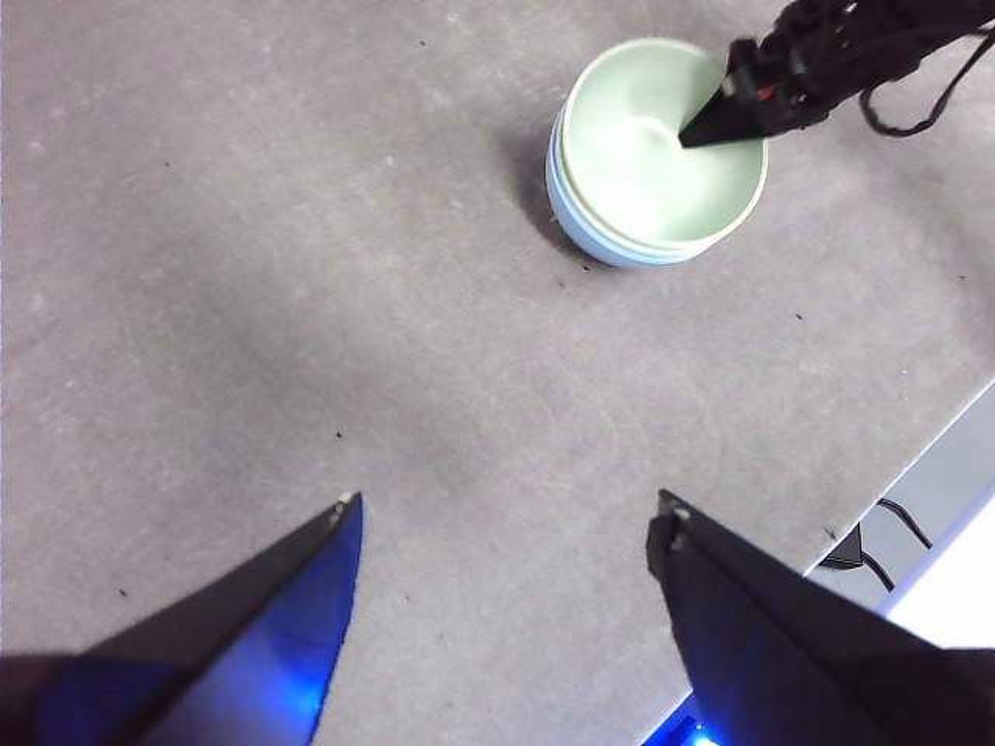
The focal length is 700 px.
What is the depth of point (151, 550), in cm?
41.4
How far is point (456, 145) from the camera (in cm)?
56.4
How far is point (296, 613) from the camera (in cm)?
10.0
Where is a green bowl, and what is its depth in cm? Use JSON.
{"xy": [661, 195], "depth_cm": 52.1}
